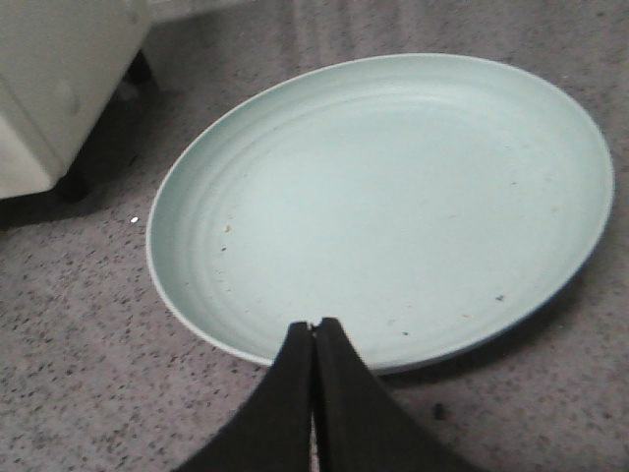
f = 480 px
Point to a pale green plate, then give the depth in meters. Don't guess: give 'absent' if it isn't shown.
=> [393, 197], 0.239 m
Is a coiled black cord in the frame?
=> no
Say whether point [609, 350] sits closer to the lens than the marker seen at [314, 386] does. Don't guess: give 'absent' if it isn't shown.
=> absent
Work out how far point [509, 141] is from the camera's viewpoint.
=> about 0.241 m
